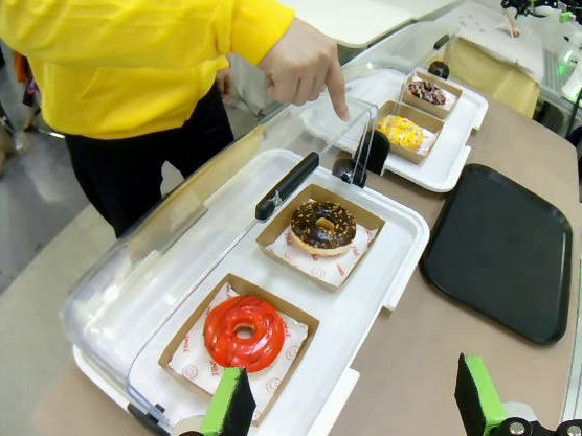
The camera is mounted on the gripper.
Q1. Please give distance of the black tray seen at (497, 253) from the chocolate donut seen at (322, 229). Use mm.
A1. 301 millimetres

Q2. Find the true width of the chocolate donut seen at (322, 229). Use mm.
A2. 89 millimetres

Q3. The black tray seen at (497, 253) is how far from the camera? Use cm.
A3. 59.0 centimetres

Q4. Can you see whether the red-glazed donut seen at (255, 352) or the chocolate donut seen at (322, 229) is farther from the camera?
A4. the chocolate donut

